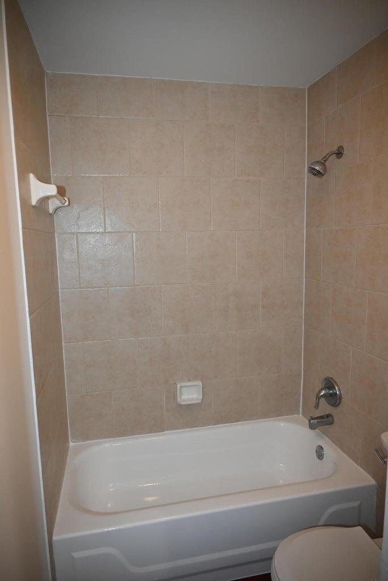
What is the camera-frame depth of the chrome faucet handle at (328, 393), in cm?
219.5
